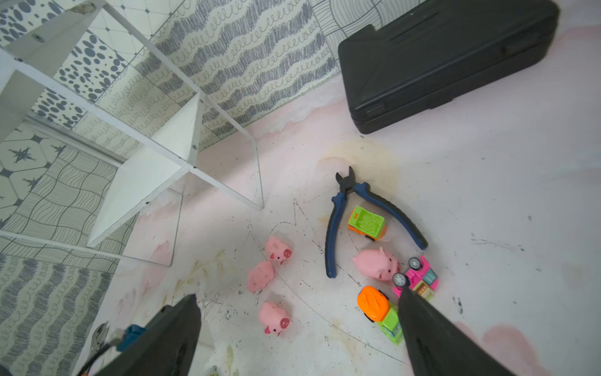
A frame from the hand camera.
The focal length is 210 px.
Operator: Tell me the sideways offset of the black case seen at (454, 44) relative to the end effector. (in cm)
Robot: right: 19.4 centimetres
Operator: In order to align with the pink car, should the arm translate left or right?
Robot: right
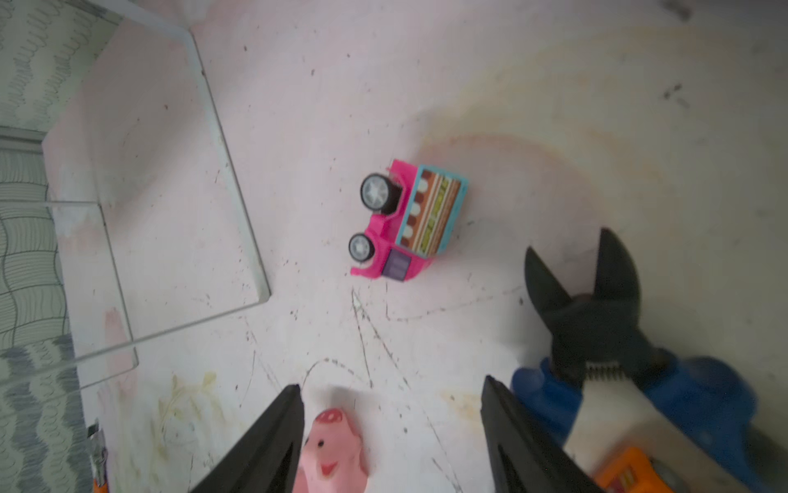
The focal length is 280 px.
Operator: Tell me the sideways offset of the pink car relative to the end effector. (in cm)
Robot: right: 0.8 centimetres
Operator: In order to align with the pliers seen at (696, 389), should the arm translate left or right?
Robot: right
